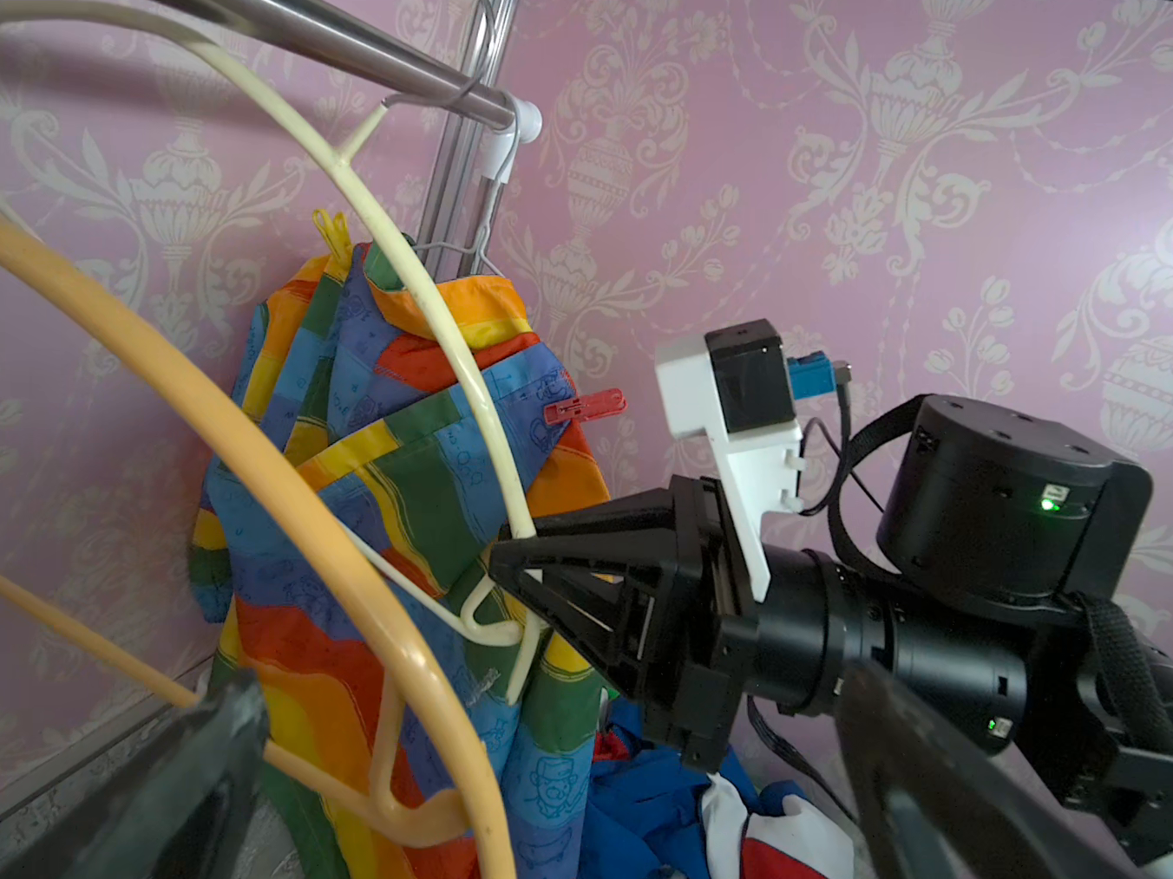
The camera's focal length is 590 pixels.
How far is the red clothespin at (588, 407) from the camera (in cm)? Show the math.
Physical size ≈ 5.6 cm
Edges: (544, 417), (626, 399)
Size in the image = √((626 − 544)² + (417 − 399)²) = 84 px
Depth = focal length × physical size / size in the image = 590 × 5.6 / 84 = 39.3 cm
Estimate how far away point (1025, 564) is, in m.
0.198
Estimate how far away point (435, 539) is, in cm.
42.5
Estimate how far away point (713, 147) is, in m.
0.635
